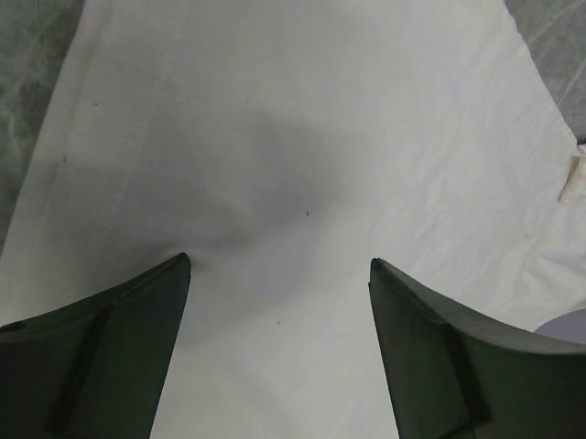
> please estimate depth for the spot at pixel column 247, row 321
About 19.0 cm
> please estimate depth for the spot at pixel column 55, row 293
About 12.6 cm
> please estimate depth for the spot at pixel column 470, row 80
About 21.3 cm
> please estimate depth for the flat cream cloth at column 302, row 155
About 16.4 cm
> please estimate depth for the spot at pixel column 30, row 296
About 12.1 cm
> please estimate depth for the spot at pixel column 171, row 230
About 14.1 cm
